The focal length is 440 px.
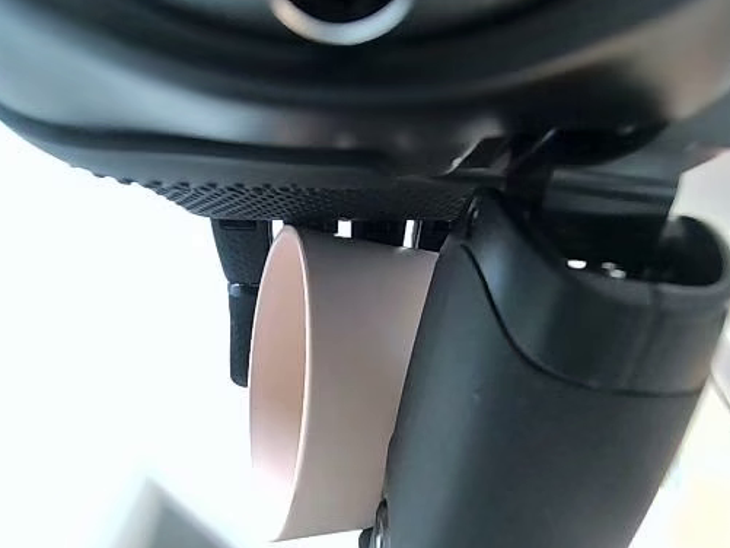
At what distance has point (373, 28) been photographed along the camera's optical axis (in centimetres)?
4.3

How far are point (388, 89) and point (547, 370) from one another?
0.126 ft

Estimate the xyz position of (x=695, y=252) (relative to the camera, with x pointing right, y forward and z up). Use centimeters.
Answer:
(4.4, 6.0, 0.3)

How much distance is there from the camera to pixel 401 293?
95mm

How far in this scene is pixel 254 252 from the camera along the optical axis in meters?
0.129

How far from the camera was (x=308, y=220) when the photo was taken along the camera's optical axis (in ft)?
0.357

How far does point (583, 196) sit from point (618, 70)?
15 mm

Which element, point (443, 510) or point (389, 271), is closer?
point (443, 510)

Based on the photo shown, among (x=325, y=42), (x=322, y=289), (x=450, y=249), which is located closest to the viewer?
(x=325, y=42)

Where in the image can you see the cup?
[332,385]

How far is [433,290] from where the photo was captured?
2.68 inches

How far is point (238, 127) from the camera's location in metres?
0.051

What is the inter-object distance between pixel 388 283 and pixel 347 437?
3.3 centimetres

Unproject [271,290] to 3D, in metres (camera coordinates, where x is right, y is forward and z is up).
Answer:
(-0.027, 0.128, -0.005)

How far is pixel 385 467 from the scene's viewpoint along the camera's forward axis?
87 millimetres

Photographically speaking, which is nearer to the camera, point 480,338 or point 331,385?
point 480,338

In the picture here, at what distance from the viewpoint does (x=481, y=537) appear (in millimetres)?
66

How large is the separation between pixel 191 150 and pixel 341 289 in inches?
1.74
